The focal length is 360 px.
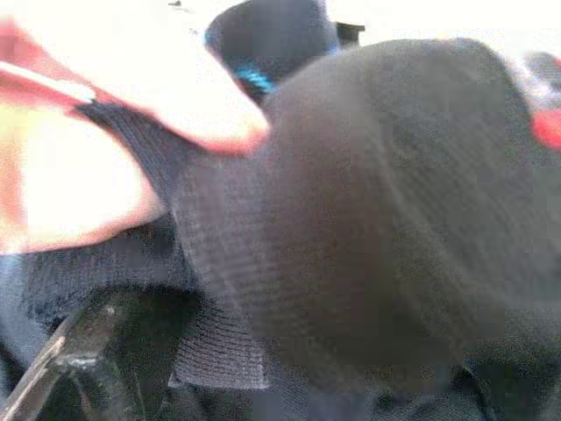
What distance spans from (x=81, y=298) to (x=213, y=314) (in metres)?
0.027

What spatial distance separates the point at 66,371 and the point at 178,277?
2.3 cm

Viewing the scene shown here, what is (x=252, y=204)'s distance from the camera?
5.3cm

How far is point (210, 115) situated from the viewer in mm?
53

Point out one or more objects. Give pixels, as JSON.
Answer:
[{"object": "dark knitted garment", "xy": [367, 211]}]

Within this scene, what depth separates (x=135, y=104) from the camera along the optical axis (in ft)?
0.175

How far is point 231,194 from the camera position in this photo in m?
0.054

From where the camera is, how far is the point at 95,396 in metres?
0.054

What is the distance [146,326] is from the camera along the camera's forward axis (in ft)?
0.207

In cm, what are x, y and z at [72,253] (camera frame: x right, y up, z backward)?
(-3.8, -0.8, -6.4)

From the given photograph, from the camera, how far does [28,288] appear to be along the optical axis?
0.059 meters

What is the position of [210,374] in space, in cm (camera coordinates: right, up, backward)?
(-1.8, -4.2, -8.9)

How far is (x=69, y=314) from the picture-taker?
0.209 feet

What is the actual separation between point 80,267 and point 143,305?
14mm

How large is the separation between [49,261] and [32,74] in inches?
1.26
